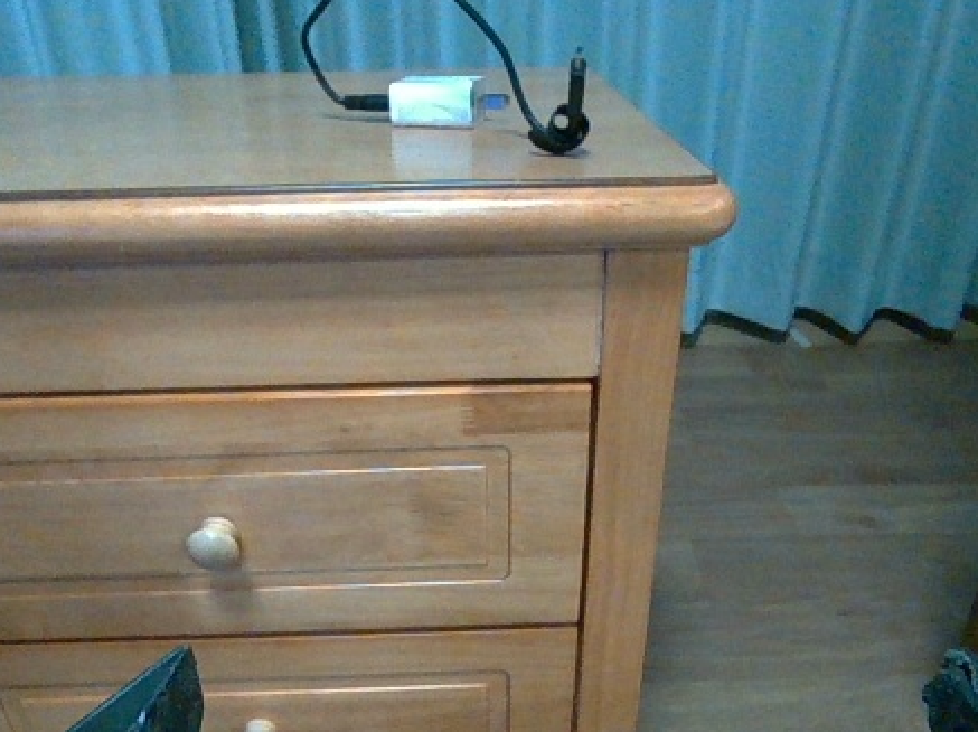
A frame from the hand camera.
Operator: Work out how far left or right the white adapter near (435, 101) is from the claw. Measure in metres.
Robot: left 0.033
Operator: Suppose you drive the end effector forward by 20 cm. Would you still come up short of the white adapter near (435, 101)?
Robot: yep
